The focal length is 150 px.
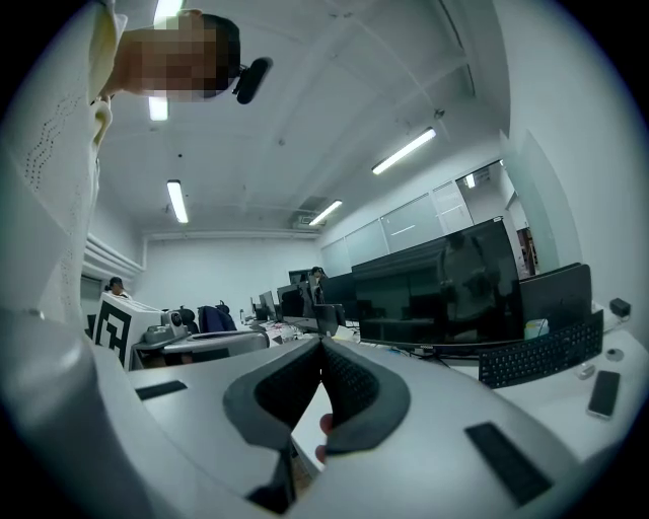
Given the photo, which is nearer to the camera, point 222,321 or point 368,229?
point 222,321

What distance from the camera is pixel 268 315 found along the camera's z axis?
2.311 metres

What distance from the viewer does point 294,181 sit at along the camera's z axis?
3108mm

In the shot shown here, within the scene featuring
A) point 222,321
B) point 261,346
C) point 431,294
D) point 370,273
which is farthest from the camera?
point 222,321

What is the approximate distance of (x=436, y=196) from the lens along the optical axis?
2210 millimetres

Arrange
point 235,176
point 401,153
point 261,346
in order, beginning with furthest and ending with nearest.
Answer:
point 235,176, point 401,153, point 261,346

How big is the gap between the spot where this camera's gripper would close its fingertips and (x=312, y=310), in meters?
0.960

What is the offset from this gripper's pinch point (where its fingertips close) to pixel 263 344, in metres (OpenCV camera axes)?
(-0.056, 0.033, 0.035)

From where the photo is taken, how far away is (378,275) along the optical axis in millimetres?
616

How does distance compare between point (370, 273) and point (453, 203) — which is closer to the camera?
point (370, 273)

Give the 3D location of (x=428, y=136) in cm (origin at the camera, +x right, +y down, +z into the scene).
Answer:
(146.6, -176.7, 154.7)

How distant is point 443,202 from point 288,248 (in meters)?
3.997

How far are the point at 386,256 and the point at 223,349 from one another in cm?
59.7

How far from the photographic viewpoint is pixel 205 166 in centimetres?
198.6

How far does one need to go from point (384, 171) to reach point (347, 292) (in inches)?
115.34

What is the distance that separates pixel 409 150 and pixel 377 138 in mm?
796

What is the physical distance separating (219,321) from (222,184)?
9.745 ft

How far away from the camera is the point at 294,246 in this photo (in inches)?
183.72

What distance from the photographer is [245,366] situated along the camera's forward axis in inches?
2.24

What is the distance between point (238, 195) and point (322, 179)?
6.324 ft

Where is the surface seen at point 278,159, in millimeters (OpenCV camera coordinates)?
(-831, -1840, 2405)

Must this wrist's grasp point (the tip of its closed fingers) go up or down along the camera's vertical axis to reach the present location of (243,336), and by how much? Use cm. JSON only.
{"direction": "down", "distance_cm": 2.2}

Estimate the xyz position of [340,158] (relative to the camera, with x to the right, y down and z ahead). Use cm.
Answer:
(31.3, -204.7, 270.1)

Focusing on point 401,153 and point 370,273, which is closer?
point 370,273

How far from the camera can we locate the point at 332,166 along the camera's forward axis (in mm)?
2886

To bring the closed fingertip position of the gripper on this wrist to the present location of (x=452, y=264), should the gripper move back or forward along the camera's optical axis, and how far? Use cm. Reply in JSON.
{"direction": "forward", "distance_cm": 28.7}

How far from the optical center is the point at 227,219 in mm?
3629
